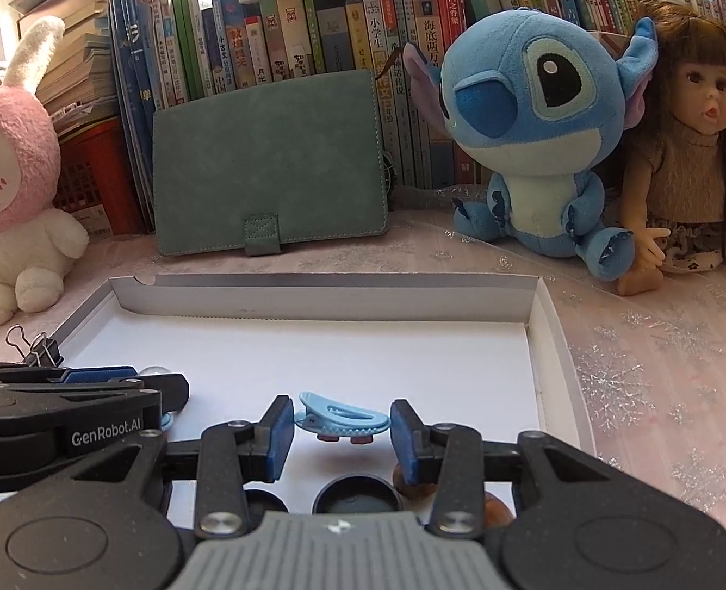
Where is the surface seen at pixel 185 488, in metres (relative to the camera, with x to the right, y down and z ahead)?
(-0.077, 0.085, 0.151)

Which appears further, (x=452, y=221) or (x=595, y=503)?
(x=452, y=221)

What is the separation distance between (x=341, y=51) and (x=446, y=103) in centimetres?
16.2

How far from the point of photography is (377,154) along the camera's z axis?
1.063 ft

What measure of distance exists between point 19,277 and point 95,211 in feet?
0.444

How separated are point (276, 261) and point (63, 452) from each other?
258 mm

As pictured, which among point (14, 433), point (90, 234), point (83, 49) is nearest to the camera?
point (14, 433)

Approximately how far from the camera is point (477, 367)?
0.206m

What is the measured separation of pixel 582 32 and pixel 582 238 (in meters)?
0.148

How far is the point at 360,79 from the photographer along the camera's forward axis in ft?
1.042

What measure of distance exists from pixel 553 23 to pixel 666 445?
0.845 feet

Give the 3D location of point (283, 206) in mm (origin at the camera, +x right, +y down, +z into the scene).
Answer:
(-67, -75, 335)

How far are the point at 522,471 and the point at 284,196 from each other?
30.2cm

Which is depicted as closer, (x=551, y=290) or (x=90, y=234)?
(x=551, y=290)

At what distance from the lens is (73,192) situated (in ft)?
1.257

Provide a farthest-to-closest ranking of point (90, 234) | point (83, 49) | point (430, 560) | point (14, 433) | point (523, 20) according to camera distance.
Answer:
point (90, 234) → point (83, 49) → point (523, 20) → point (14, 433) → point (430, 560)

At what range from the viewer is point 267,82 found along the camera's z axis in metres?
0.359

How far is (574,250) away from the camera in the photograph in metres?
0.274

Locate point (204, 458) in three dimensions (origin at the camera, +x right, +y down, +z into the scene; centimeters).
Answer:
(-3.3, 3.4, 7.5)

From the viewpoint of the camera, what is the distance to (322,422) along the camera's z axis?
0.464 feet

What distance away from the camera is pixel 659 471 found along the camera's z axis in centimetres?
14.0

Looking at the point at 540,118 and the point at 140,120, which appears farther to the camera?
the point at 140,120

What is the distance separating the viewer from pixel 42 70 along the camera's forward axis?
0.260 meters
